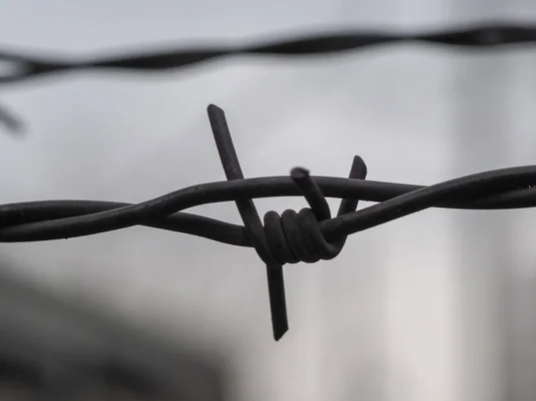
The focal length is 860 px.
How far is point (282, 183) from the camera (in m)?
0.12
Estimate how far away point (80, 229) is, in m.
0.13
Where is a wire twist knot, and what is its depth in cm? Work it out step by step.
Location: (287, 224)
Edges: (214, 105), (287, 328)
Size in pixels = √((287 − 214)² + (328 − 105)²) = 235 px
Physical size ≈ 3.3 cm
Depth = focal length × physical size / size in pixels = 860 × 3.3 / 235 = 12.1 cm
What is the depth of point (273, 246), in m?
0.12
